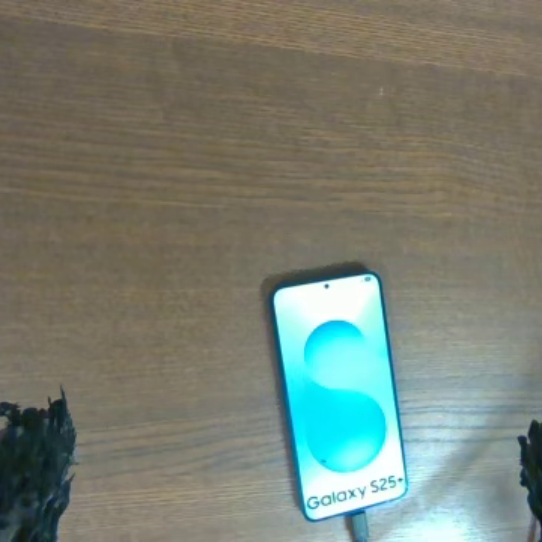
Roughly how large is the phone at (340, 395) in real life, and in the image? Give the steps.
True size ≈ 15.7 cm
Edge pixels: (323, 280), (358, 509)
Apparent size = √((358 − 323)² + (509 − 280)²) = 232 px
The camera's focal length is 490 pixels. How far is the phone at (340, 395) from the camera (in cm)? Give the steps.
Distance = focal length × true size / apparent size = 490 × 15.7 / 232 = 33.2 cm
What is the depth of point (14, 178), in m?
0.28
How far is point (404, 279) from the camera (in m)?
0.34
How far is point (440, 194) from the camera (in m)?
0.35
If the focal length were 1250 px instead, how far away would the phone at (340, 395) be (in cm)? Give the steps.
Distance = focal length × true size / apparent size = 1250 × 15.7 / 232 = 84.6 cm
